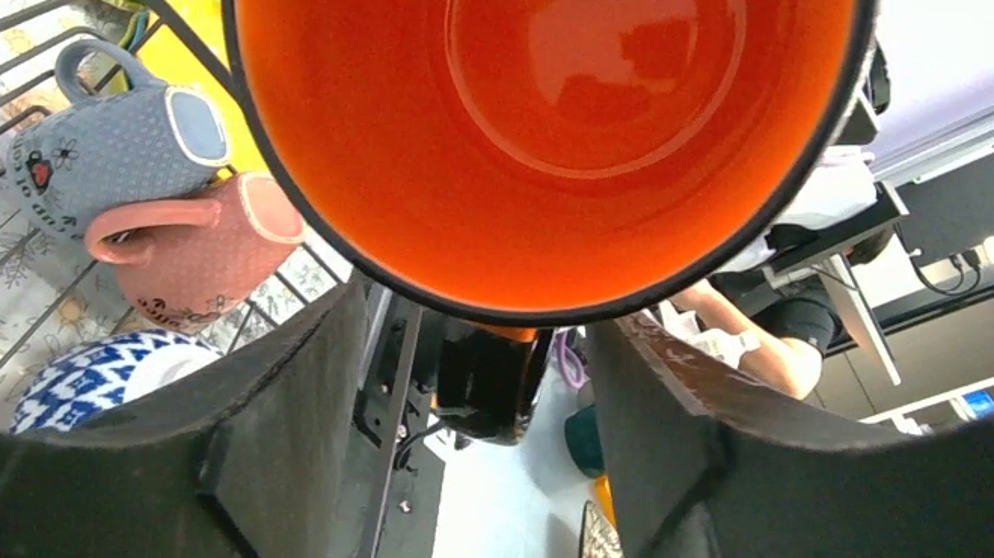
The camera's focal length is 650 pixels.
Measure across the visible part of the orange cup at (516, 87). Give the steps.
Physical span ~ 8.6 cm
Edges: (243, 87), (855, 87)
Apparent span = 855 - 243 = 612 px
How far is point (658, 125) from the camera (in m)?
0.14
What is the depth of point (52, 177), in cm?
30.3
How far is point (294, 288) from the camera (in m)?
0.48
